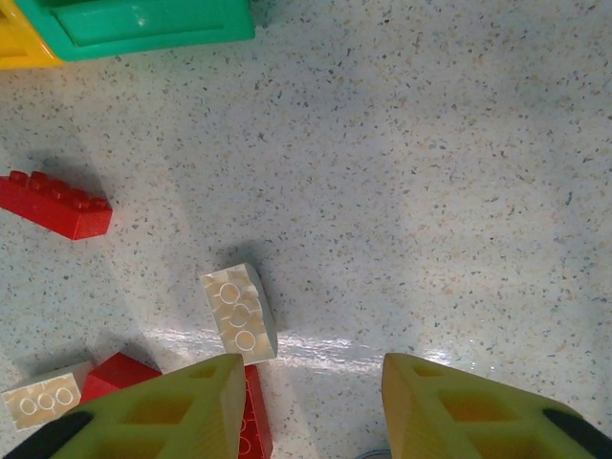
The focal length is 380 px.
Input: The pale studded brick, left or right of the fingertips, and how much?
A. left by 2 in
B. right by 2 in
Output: A
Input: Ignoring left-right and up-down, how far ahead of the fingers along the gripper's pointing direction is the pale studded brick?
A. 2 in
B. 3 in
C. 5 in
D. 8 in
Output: C
